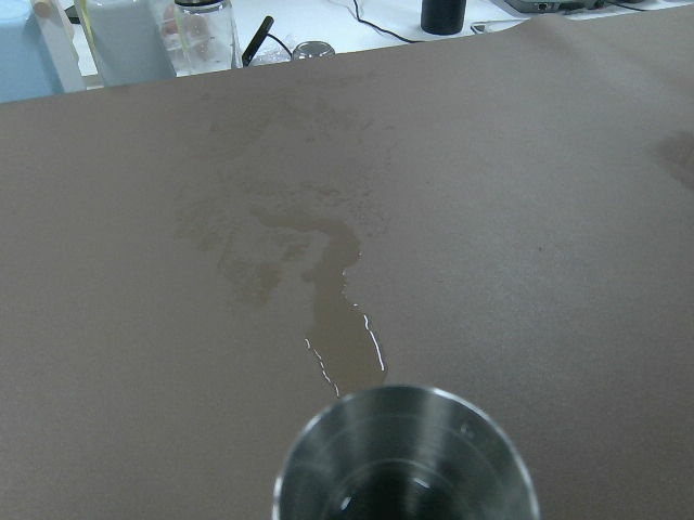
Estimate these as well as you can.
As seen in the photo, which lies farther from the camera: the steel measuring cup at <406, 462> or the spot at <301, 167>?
The spot at <301, 167>
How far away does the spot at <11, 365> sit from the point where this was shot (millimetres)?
About 249 millimetres
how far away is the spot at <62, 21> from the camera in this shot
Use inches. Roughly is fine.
About 18 inches
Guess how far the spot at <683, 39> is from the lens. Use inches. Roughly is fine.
About 21 inches
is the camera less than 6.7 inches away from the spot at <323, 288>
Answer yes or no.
No
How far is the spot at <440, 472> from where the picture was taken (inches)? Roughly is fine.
About 4 inches
